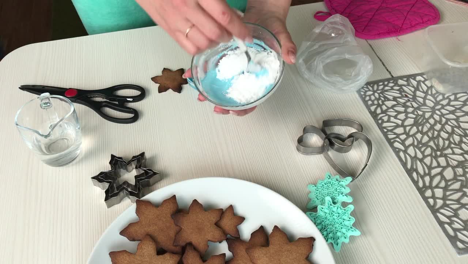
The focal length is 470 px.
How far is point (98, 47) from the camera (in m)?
0.830
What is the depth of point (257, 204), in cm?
62.9
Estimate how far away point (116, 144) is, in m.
0.701
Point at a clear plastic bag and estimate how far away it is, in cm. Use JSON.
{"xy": [333, 57], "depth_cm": 79.4}
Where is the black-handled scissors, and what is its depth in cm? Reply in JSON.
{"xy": [97, 94], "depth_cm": 73.8}
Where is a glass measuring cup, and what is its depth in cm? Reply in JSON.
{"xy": [50, 128], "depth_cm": 69.7}
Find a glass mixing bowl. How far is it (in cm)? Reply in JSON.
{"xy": [218, 53], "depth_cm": 67.1}
